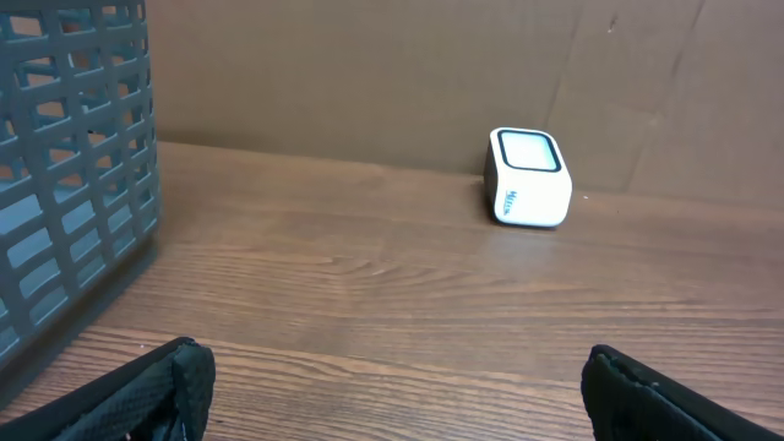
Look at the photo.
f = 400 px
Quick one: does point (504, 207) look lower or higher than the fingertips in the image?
Higher.
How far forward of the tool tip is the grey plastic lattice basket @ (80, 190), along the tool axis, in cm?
Roughly 17.0 centimeters.
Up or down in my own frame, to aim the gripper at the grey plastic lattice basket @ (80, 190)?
Down.
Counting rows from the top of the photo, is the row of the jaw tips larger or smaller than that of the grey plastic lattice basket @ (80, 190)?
Larger.
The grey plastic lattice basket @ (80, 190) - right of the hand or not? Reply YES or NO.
NO
